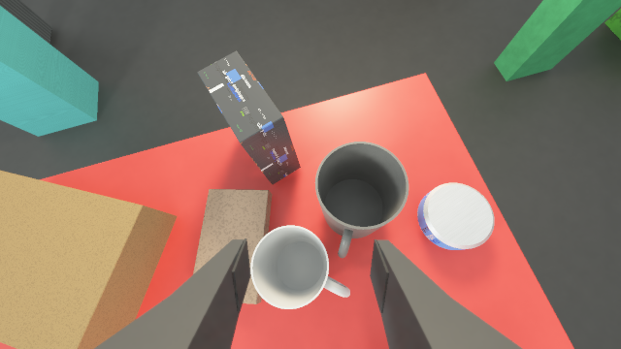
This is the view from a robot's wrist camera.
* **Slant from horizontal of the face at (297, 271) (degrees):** 0
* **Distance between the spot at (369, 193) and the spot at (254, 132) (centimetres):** 19
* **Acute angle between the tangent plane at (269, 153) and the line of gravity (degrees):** 0
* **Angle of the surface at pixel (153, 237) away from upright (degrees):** 0
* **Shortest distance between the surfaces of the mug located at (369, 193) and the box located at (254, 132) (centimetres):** 5
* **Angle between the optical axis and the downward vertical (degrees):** 20
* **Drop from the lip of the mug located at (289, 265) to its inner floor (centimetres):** 9
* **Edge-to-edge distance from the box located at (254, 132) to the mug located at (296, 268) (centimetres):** 8
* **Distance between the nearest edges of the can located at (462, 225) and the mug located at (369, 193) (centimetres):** 4
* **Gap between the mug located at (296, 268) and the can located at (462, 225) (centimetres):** 13
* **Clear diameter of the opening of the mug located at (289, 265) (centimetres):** 8
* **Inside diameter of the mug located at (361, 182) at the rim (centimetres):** 9
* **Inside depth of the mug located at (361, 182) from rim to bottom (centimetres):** 11
